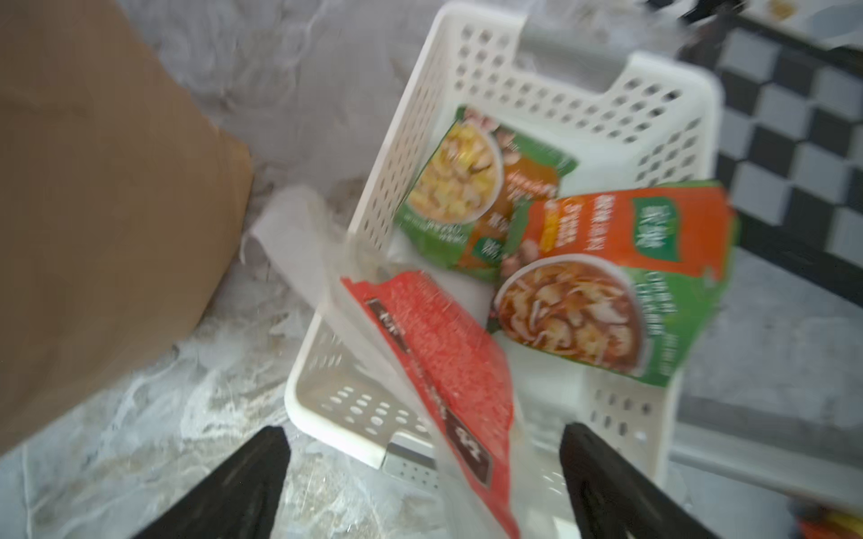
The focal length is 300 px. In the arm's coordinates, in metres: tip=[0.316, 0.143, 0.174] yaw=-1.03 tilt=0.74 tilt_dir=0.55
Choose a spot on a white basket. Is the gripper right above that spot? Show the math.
White basket: at (513, 75)
Going straight down, the gripper lands at: (427, 392)
Error right in the image ≈ 0.072 m
Error up in the image ≈ 0.242 m
Image right, in the arm's axes = (cos(yaw), sin(yaw)) = (cos(-1.03), sin(-1.03)) = (0.515, -0.857)
Image up, in the arm's axes = (-sin(yaw), cos(yaw)) = (0.857, 0.515)
Move = error right × image right + error up × image up = 0.072 × (0.515, -0.857) + 0.242 × (0.857, 0.515) = (0.244, 0.063) m
New position = tip + move = (0.316, 0.143) + (0.244, 0.063) = (0.560, 0.206) m
Distance to move = √(0.244² + 0.063²) = 0.252 m
Lined up (within 0.02 m)? 0.252 ≥ 0.02, so no
